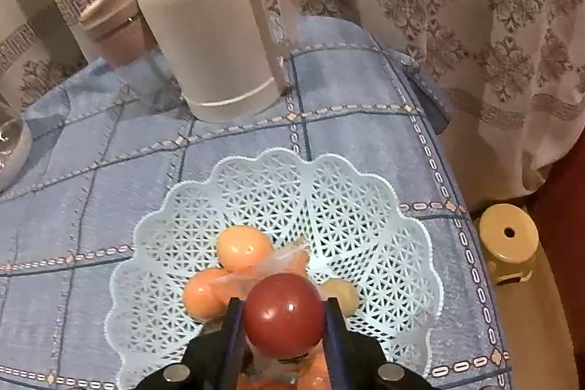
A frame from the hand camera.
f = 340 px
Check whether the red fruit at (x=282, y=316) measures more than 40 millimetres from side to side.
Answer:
no
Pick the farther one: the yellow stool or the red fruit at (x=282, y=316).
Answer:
the yellow stool
